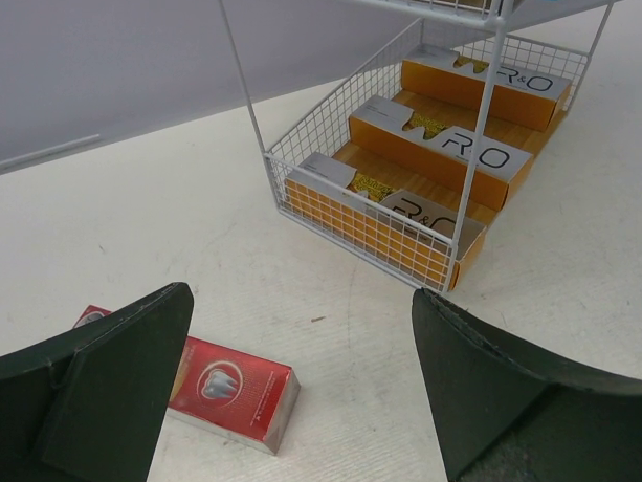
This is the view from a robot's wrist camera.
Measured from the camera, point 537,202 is 41.8cm away.
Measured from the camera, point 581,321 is 33.7cm away.
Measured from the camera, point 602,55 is 55.8cm away.
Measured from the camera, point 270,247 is 41.8cm away.
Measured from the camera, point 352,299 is 37.3cm away.
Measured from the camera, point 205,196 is 47.5cm away.
